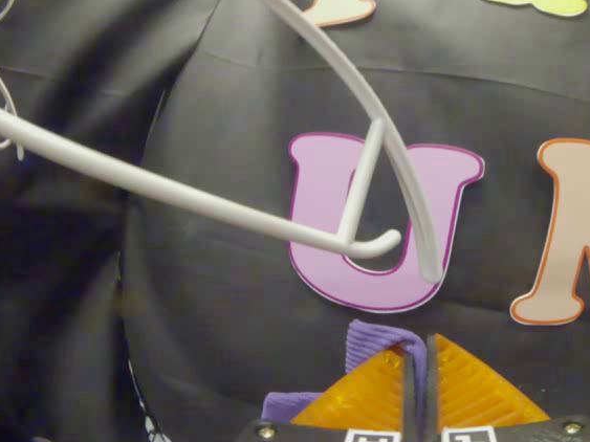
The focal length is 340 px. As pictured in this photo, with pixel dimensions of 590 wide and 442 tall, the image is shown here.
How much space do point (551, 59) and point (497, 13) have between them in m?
0.148

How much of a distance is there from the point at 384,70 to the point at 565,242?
1.347 feet

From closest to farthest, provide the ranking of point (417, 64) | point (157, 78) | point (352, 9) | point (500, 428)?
point (500, 428), point (417, 64), point (352, 9), point (157, 78)

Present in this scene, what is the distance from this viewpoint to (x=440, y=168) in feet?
1.376

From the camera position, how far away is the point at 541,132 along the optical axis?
0.351 m

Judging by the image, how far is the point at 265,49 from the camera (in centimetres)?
54.9

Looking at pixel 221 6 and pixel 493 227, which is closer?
pixel 493 227

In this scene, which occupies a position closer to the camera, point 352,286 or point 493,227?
point 493,227

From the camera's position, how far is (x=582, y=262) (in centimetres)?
31.7

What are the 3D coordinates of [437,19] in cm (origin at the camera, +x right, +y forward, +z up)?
(21.4, 44.3, 40.1)

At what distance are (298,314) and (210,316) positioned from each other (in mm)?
159

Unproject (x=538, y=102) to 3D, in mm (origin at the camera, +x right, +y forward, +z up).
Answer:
(335, 355, 198)

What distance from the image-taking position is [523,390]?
34.9 cm

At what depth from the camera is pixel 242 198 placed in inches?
21.29

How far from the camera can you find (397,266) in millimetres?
451

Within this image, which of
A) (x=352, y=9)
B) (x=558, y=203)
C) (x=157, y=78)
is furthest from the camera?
(x=157, y=78)

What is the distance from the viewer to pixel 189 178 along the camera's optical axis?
56.8 cm

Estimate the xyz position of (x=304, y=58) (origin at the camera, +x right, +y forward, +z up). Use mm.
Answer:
(-5, 529, 319)

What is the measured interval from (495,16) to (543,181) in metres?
0.356

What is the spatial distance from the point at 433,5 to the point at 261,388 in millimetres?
820

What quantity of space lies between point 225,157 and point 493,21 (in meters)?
0.530

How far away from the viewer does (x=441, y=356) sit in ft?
0.363

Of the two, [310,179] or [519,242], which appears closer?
[519,242]
